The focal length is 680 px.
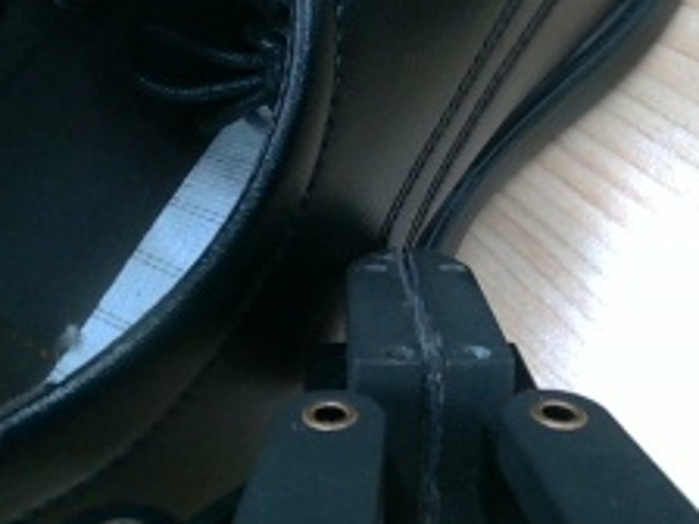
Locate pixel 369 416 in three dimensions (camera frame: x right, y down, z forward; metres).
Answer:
(0.002, 0.016, 0.071)

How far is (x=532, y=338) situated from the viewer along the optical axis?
5.67 inches

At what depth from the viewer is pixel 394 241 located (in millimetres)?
125

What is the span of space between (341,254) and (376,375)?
0.030 meters

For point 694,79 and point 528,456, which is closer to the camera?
point 528,456

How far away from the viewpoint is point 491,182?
0.519 ft

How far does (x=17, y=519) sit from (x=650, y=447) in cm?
10.7

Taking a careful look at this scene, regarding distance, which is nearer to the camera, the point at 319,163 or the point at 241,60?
the point at 319,163

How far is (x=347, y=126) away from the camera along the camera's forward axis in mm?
91

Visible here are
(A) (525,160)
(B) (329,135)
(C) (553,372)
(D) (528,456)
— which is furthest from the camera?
(A) (525,160)

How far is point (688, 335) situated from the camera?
5.25 inches

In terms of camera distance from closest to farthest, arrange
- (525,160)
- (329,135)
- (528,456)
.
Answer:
(528,456) → (329,135) → (525,160)

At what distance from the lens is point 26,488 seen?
7.5 centimetres

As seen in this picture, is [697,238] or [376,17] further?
[697,238]

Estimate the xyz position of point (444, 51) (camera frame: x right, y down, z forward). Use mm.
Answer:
(14, -31, 102)

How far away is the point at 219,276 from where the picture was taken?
81 millimetres

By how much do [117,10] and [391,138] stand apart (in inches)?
4.23

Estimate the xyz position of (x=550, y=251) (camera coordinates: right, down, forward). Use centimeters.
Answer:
(4.5, -0.2, 15.1)

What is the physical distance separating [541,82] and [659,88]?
0.029 m

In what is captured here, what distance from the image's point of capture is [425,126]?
0.110 meters

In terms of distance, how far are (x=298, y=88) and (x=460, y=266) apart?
40 millimetres

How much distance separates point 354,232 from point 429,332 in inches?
1.00

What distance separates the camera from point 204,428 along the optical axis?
0.092 m
